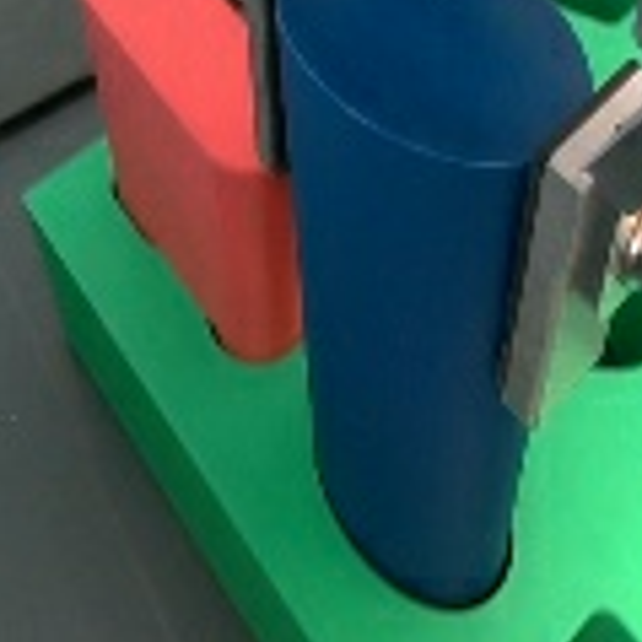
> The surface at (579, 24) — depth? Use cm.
27.6 centimetres
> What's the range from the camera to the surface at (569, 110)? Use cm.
12.5 centimetres
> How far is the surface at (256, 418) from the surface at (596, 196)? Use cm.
11.3 centimetres
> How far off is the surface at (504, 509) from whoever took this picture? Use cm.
17.9 centimetres
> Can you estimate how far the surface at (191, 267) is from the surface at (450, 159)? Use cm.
10.8 centimetres
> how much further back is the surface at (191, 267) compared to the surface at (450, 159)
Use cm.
9.5 centimetres
